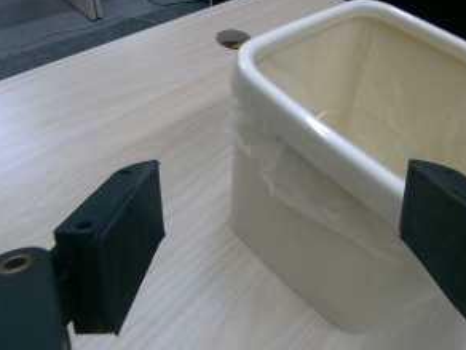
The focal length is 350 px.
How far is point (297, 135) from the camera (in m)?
0.154
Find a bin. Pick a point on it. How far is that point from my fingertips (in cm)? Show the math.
Where the fingertips would meet: pixel (286, 181), depth ≈ 11.4 cm
Bin: pixel (366, 91), depth ≈ 29.5 cm
Ahead = object depth - fingertip depth = 29.5 - 11.4 = 18.1 cm
Right of the fingertips ≈ 8.4 cm
Down from the fingertips ≈ -6.4 cm
Total distance = √(ahead² + right² + down²) = √(18.1² + 8.4² + (-6.4)²) = 21.0 cm
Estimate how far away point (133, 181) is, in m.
0.084
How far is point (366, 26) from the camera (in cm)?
26.0
